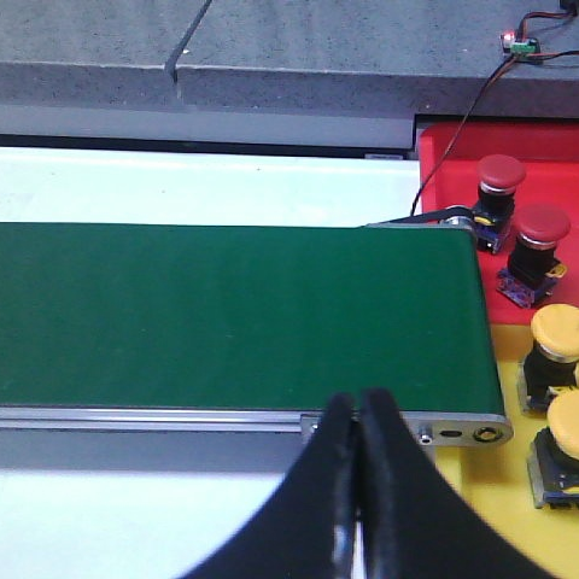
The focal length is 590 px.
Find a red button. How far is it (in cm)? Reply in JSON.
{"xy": [501, 171], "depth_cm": 45.5}
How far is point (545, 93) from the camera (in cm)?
53.0
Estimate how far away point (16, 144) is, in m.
0.62
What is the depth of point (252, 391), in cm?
32.7
